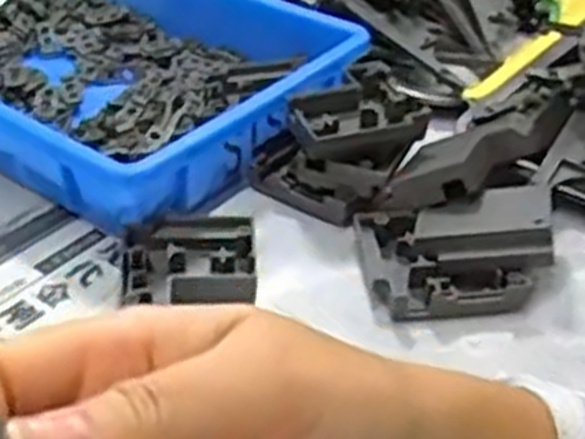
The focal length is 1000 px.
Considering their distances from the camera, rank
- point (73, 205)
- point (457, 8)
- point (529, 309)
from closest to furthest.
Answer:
point (529, 309) < point (73, 205) < point (457, 8)

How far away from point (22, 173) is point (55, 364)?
444 mm

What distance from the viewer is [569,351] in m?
0.532

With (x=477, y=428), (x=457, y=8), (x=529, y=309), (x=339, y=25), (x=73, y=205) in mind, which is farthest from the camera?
(x=457, y=8)

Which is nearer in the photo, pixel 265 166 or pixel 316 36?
pixel 265 166

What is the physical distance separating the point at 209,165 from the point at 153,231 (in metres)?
0.061

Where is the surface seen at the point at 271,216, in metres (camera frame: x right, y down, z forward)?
(-0.014, -0.002, 0.627)

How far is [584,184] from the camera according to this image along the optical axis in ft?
2.058

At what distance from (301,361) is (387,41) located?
54.4 cm

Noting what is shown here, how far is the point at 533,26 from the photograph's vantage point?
2.695 feet

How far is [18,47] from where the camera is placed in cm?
79.1

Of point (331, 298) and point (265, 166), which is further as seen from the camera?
point (265, 166)

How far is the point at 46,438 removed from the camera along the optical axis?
0.188 metres

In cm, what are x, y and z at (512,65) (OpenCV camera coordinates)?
(16.5, -11.6, 75.3)

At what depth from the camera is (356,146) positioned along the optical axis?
1.971 ft

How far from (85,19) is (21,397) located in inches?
25.37

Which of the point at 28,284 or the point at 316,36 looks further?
the point at 316,36

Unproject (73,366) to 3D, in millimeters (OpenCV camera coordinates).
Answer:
(-47, 32, 214)

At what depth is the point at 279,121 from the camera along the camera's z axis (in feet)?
2.142

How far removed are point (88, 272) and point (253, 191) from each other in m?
0.126

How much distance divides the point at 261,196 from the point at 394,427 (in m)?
0.414

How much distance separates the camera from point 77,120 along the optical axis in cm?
70.5

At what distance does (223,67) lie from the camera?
74.6cm
